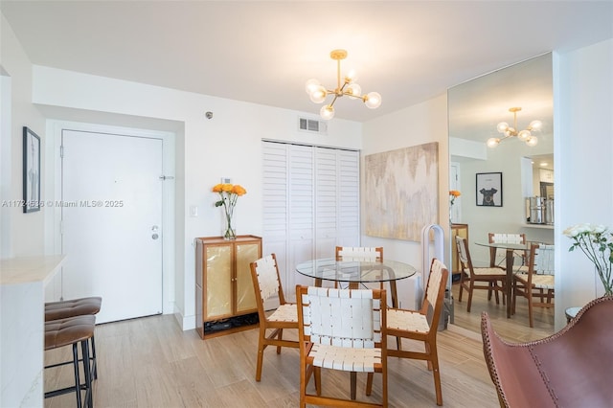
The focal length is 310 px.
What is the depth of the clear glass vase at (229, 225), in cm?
332.8
